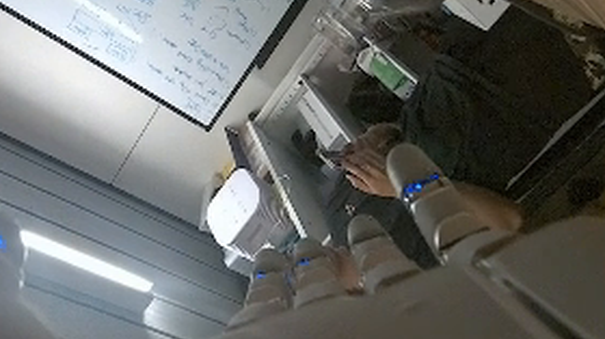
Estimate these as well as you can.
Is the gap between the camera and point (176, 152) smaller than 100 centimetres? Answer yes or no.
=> No
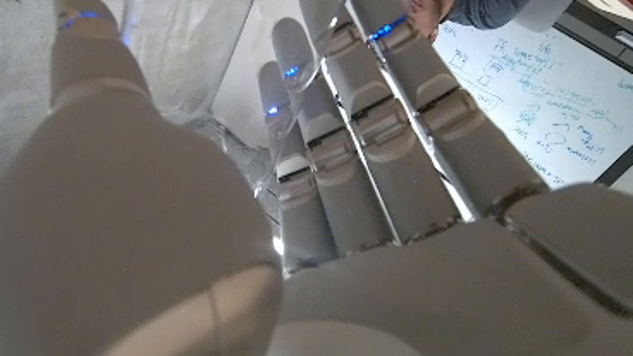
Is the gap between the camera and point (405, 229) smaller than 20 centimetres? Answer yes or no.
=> Yes
